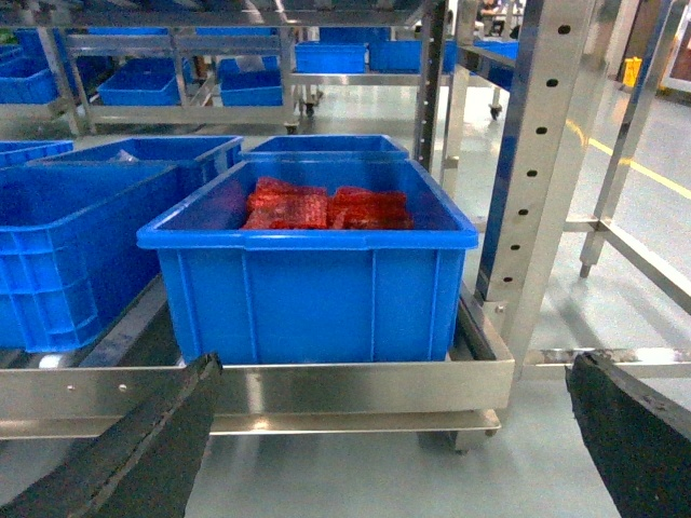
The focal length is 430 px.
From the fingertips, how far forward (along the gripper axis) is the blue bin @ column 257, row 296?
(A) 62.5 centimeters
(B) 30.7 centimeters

(B)

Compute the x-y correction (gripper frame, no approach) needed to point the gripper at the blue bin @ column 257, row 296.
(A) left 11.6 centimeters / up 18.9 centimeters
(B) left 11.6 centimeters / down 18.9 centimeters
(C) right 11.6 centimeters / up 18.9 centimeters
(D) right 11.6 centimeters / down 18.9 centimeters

(B)

